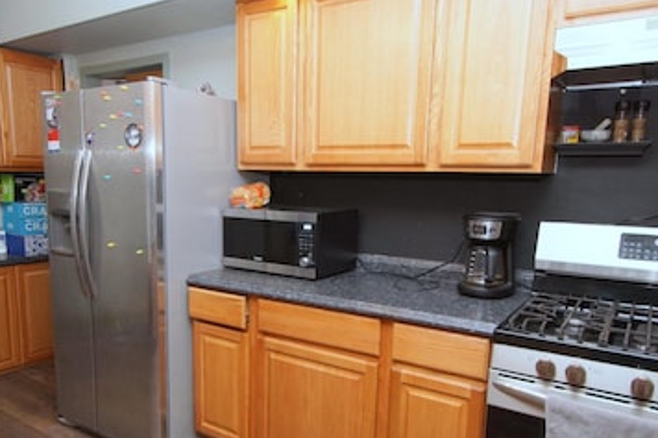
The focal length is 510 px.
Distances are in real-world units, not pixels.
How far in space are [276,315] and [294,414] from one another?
44 cm

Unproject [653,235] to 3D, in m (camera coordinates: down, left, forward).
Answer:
(0.07, -1.15, 1.89)

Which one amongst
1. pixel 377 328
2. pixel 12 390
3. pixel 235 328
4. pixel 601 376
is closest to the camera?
pixel 601 376

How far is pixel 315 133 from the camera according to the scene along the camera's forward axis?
2374 mm

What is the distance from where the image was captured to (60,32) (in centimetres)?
308

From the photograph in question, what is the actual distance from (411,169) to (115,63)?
238 centimetres

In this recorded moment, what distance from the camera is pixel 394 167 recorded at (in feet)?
7.25

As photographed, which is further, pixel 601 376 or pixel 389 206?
pixel 389 206

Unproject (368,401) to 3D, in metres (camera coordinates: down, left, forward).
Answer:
(0.71, -0.15, 1.91)

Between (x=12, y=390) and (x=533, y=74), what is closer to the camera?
(x=533, y=74)

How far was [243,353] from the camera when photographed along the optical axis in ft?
7.29

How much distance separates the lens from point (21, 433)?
2566mm

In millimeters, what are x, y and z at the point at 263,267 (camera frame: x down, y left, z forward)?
(238, 318, 2403)

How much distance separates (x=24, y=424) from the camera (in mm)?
2669

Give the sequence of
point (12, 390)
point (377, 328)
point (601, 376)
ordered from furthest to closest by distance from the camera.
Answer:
1. point (12, 390)
2. point (377, 328)
3. point (601, 376)

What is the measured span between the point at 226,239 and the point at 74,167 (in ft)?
2.63

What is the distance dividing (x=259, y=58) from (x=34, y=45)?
74.8 inches

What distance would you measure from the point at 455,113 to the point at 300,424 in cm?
141

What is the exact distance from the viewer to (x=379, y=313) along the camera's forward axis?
1.84m

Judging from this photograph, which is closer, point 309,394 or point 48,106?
point 309,394

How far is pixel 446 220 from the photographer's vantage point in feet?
7.86

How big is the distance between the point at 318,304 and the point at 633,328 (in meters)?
1.06

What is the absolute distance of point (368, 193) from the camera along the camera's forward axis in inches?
102
